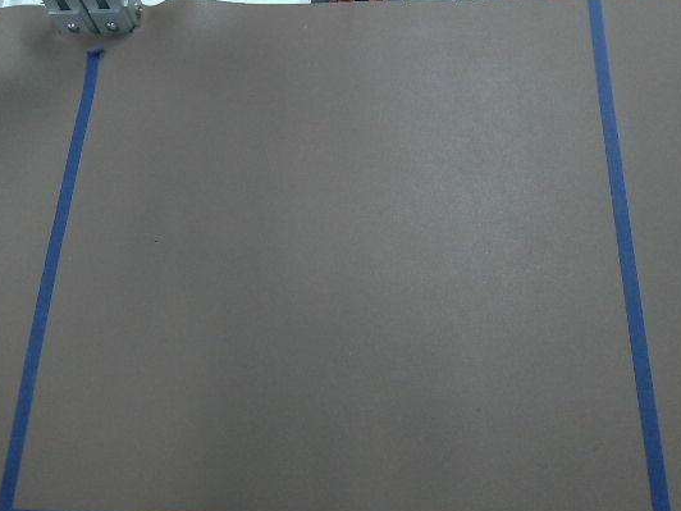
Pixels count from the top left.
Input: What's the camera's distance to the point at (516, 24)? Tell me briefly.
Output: Estimated at 47.5 centimeters.
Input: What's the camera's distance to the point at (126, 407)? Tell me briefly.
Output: Estimated at 37.8 centimeters.
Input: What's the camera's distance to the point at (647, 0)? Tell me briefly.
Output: Estimated at 47.7 centimeters.
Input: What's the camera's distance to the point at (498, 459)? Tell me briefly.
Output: Estimated at 35.5 centimeters.
